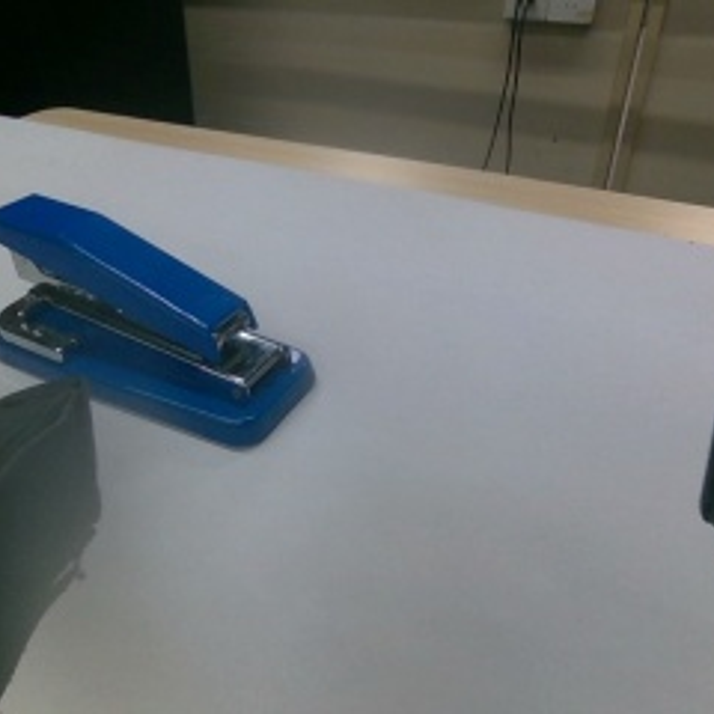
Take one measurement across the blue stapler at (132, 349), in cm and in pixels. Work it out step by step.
Physical size ≈ 5.8 cm
Edges: (113, 403), (168, 255)
Size in pixels = √((168 - 113)² + (403 - 255)²) = 158 px
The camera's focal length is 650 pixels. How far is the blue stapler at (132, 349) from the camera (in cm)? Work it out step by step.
Distance from the camera = focal length × physical size / size in pixels = 650 × 5.8 / 158 = 23.9 cm
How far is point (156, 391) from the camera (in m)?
0.232
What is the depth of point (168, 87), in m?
1.270
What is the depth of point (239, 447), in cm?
22.2
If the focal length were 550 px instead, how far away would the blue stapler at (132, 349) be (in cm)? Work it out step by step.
Distance from the camera = focal length × physical size / size in pixels = 550 × 5.8 / 158 = 20.2 cm
